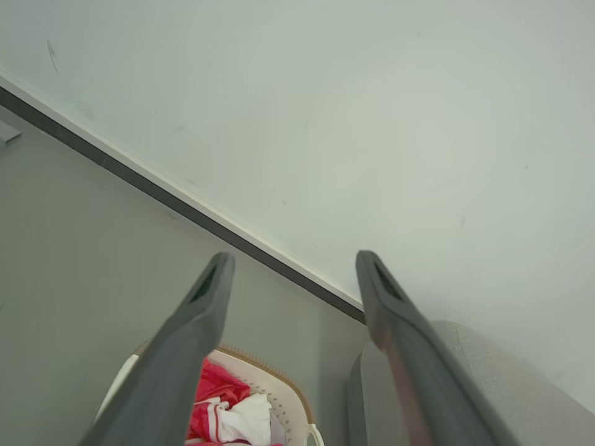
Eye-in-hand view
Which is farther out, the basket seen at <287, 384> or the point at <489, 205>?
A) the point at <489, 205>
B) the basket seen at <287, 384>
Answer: A) the point at <489, 205>
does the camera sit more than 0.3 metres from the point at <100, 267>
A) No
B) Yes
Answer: B) Yes
